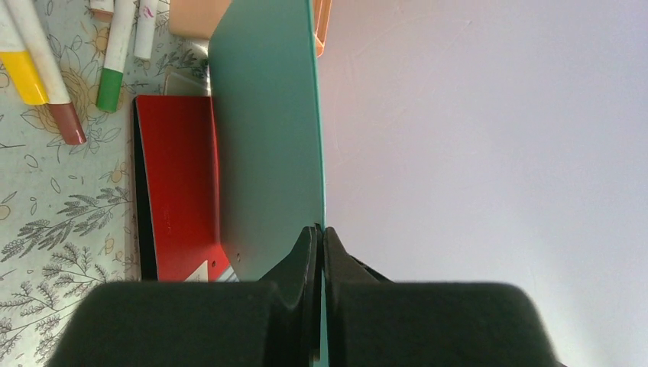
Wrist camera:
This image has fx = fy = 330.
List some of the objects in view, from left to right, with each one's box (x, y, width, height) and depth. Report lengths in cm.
white marker: [96, 0, 40, 112]; 24.0 cm
red book: [133, 96, 96, 185]; 32.4 cm
white marker: [134, 0, 25, 60]; 26.6 cm

